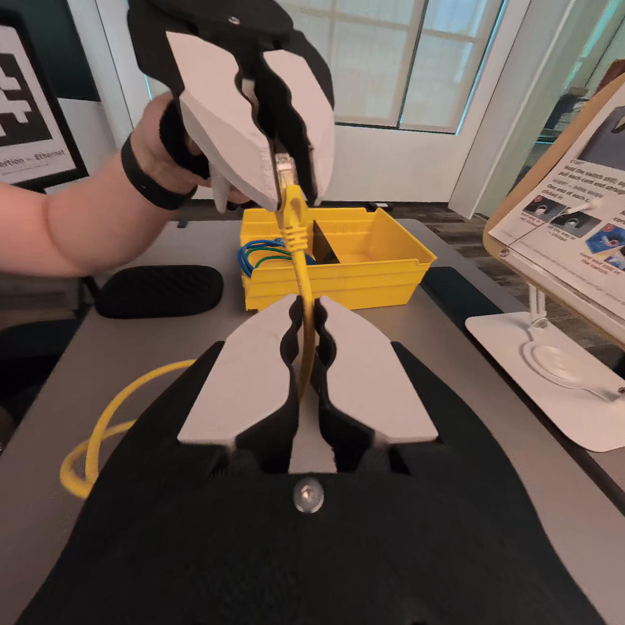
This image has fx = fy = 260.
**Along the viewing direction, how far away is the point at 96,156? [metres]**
2.053 m.

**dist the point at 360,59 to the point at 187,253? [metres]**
2.817 m.

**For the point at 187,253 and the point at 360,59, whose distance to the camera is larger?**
The point at 360,59.

